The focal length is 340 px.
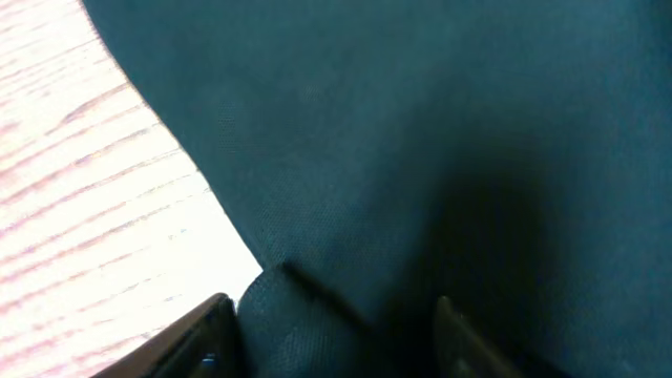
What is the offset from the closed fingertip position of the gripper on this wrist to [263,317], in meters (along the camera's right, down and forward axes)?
(-0.020, 0.002, 0.002)

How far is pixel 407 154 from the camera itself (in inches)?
4.32

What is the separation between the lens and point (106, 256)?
0.427 ft

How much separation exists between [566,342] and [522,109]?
7.0cm

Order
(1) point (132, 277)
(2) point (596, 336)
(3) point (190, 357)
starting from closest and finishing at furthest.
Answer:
1. (3) point (190, 357)
2. (2) point (596, 336)
3. (1) point (132, 277)

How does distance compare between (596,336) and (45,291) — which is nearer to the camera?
(596,336)

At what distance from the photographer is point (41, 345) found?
13.3 cm

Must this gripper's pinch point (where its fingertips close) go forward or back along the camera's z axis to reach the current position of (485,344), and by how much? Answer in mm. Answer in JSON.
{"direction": "back", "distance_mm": 30}

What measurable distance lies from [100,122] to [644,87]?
18.5 centimetres

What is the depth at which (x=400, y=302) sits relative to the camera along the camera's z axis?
4.21 inches

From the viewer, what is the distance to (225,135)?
0.398 ft

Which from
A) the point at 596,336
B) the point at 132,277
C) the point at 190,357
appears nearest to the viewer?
the point at 190,357

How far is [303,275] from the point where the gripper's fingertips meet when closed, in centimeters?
2.1

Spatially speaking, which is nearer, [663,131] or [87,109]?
[663,131]

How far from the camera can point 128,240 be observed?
12.9cm

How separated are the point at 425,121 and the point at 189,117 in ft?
0.275

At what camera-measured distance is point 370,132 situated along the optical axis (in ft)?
0.364

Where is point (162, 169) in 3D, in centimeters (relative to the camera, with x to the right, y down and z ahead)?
(-6.4, -0.7, 12.8)

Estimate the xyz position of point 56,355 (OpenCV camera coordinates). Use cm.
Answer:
(-10.9, 6.6, 13.2)

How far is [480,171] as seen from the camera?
0.349ft

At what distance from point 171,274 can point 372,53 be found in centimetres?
10.7

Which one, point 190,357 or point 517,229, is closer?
point 190,357

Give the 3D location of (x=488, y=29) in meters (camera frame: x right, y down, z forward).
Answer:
(0.049, -0.050, 0.106)

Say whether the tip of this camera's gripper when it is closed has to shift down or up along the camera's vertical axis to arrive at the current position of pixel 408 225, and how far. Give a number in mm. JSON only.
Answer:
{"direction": "up", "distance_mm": 23}

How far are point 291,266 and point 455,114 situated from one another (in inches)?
2.85

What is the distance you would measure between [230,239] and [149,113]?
0.058 metres

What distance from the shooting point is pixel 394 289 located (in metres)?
0.108
